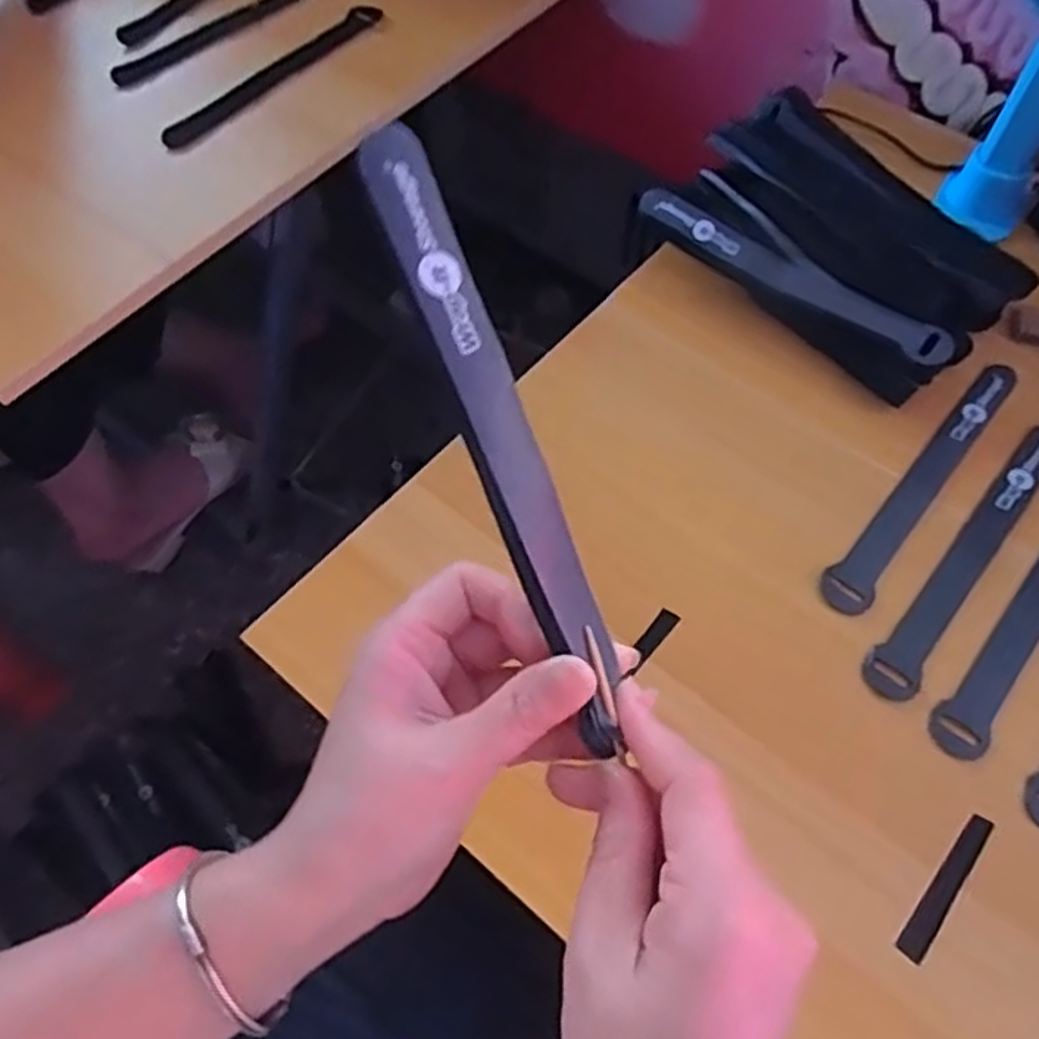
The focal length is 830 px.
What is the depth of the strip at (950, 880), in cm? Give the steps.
Edges: (984, 817), (905, 956)
Physical size: about 6.6 cm
Size in the image = sqrt((984 - 905)^2 + (956 - 817)^2) = 160 px
Distance from the camera = focal length * physical size / size in the image = 830 * 6.6 / 160 = 34.2 cm
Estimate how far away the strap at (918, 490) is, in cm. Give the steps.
Edges: (996, 366), (833, 609)
Physical size: about 15.9 cm
Size in the image = sqrt((996 - 833)^2 + (609 - 366)^2) = 293 px
Distance from the camera = focal length * physical size / size in the image = 830 * 15.9 / 293 = 45.0 cm
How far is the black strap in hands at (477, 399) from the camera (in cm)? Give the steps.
Edges: (381, 132), (623, 753)
Physical size: about 20.4 cm
Size in the image = sqrt((623 - 381)^2 + (753 - 132)^2) = 666 px
Distance from the camera = focal length * physical size / size in the image = 830 * 20.4 / 666 = 25.4 cm
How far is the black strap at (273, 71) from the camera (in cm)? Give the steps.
Edges: (165, 146), (378, 8)
Physical size: about 17.8 cm
Size in the image = sqrt((378 - 165)^2 + (146 - 8)^2) = 254 px
Distance from the camera = focal length * physical size / size in the image = 830 * 17.8 / 254 = 58.2 cm
